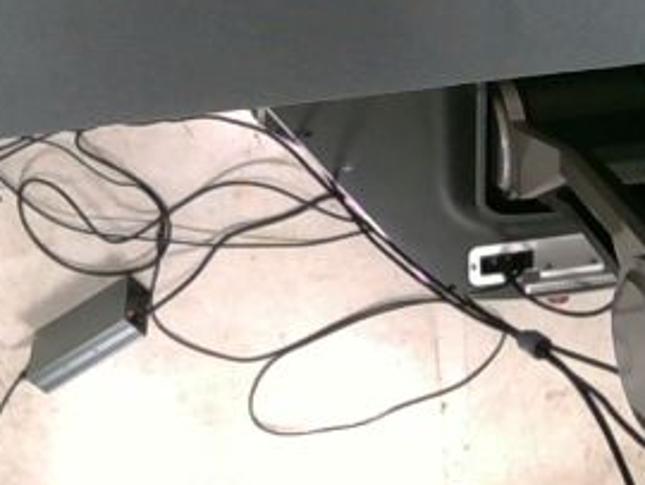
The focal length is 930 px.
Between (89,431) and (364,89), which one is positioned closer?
(364,89)

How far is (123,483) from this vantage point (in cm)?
163.4

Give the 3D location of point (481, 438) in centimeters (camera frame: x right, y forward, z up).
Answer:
(26.6, 163.9, -32.8)

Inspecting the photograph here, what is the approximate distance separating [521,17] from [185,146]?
1.021m

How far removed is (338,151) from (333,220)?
16.15 inches

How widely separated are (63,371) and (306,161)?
2.014ft

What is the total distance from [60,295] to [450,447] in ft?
2.354

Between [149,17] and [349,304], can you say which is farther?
[349,304]

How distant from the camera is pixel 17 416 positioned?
1.509 m

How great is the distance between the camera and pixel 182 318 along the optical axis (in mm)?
1405

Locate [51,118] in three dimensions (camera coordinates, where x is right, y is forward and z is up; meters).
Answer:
(-0.069, 0.230, 0.031)

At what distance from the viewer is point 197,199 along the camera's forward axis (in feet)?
4.180

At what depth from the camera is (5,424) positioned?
4.982 ft

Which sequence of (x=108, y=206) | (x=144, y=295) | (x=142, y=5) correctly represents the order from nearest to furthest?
(x=142, y=5), (x=108, y=206), (x=144, y=295)

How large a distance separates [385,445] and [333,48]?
1461mm

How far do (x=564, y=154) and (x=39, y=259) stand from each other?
80.6cm

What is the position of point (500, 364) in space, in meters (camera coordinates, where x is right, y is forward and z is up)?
(0.281, 1.529, -0.190)

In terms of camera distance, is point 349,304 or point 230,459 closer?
point 349,304

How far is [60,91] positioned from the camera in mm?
225

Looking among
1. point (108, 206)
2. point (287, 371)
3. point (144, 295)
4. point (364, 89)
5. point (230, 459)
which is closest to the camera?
point (364, 89)

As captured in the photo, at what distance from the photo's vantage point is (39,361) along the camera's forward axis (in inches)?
53.29

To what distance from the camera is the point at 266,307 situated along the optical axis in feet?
4.610

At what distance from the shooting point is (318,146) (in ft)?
2.957
